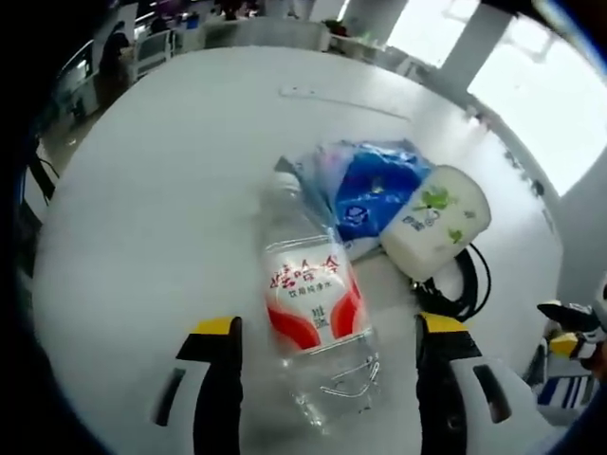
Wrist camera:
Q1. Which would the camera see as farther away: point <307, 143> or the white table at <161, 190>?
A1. Point <307, 143>.

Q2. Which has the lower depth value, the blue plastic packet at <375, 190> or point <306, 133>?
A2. The blue plastic packet at <375, 190>.

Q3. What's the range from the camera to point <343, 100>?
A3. 33.0 centimeters.

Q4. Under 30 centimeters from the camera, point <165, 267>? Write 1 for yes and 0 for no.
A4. 1

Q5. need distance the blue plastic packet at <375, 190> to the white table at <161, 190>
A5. 20.7 centimeters.

